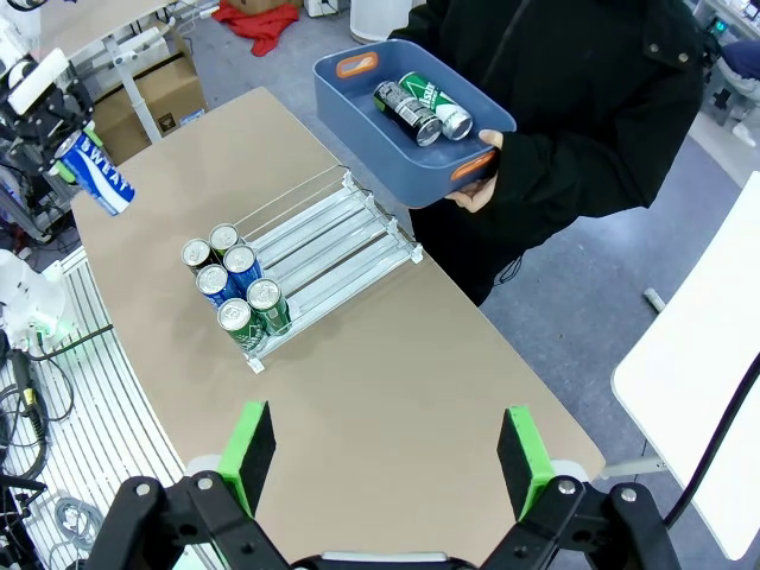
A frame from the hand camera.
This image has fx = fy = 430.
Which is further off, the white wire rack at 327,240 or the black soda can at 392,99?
the white wire rack

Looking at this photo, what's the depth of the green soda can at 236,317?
0.611 m

